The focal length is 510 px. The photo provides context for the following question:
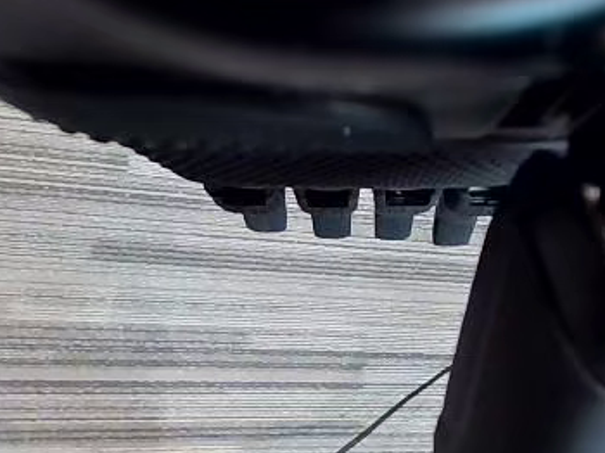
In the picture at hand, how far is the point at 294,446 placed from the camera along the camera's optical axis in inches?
23.11

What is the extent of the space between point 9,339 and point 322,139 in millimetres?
642

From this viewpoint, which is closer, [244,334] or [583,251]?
[583,251]

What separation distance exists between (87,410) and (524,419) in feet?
2.05

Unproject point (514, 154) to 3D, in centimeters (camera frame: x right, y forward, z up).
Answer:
(2.6, 6.2, 0.9)

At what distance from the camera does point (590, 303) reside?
44mm

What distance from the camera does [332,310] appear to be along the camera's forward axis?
2.120 ft

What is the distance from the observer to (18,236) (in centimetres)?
63.6

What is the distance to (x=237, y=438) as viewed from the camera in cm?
58.6

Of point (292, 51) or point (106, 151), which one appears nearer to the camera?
point (292, 51)

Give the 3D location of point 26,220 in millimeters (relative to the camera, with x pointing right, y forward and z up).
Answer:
(-310, 642, 2)

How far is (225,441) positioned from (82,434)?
0.500 ft

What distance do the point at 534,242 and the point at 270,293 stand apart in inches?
23.69

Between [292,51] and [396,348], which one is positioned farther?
[396,348]

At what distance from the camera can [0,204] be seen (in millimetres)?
644

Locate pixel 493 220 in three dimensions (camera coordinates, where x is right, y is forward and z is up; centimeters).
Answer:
(2.3, 6.1, 0.1)

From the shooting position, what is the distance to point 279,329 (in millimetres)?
630

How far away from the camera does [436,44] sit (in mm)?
50

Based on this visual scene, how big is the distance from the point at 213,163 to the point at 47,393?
0.61 meters

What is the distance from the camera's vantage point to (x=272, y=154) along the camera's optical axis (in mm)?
73

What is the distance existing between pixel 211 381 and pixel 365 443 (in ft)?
0.66
